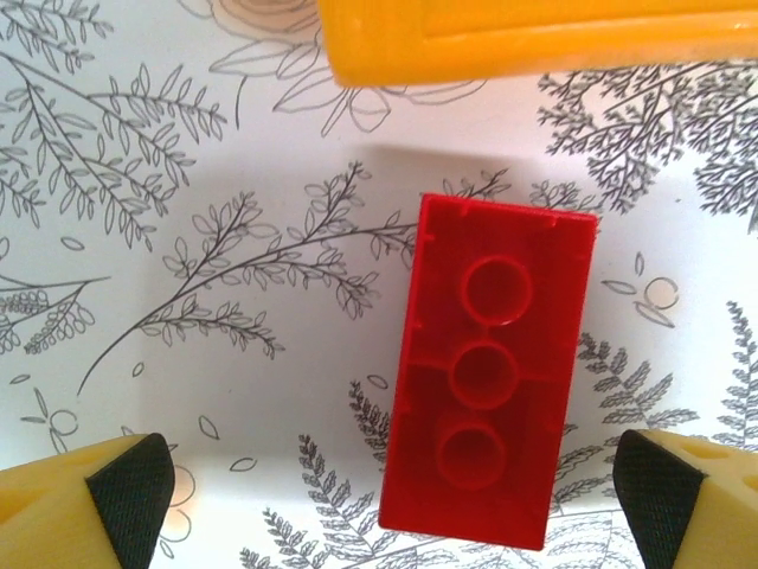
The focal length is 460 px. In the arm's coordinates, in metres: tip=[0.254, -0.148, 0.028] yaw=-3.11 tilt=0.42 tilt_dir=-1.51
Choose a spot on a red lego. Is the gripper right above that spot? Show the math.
Red lego: at (492, 373)
Spot straight below the gripper: (391, 454)
Offset right in the picture ≈ 0.019 m
Offset up in the picture ≈ 0.017 m
Picture right, in the arm's axes = (cos(yaw), sin(yaw)) = (cos(-3.11), sin(-3.11)) = (-1.000, -0.032)
Picture up, in the arm's axes = (-sin(yaw), cos(yaw)) = (0.032, -1.000)
Move = offset right × picture right + offset up × picture up = 0.019 × (-1.000, -0.032) + 0.017 × (0.032, -1.000) = (-0.018, -0.018) m
Goal = tip + move = (0.254, -0.148) + (-0.018, -0.018) = (0.236, -0.166) m
Distance to move = √((-0.018)² + (-0.018)²) = 0.025 m
Lined up (within 0.02 m)? 0.025 ≥ 0.02, so no
